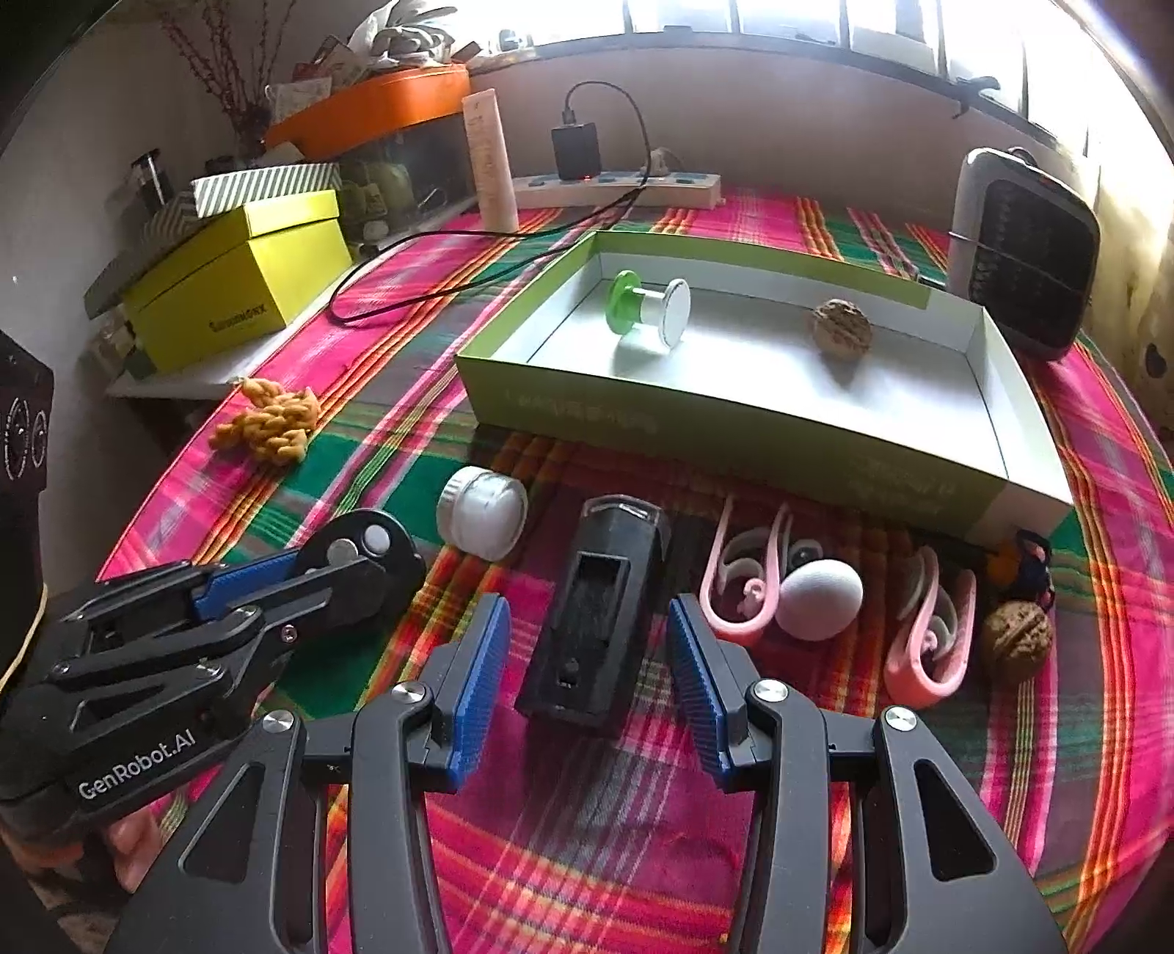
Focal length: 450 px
Query: xyz of the black box-shaped gadget relative to the camera, in cm, axes x right, y down, z forward.
Result: 0.4, 2.9, 10.9
Query: What are the camera-frame x, y, z coordinates of the green-and-white spool, in cm? The axes are x right, y down, z forward.
Result: 3.1, -8.3, 19.2
Query: With the camera at the origin and axes x right, y down, z forward, what are the coordinates of the white jar in cm?
Result: -2.9, 0.6, 13.1
Query: so where's the white egg relative to the camera? x, y, z please, in cm, axes x right, y down, z forward.
Result: 6.1, 2.7, 10.3
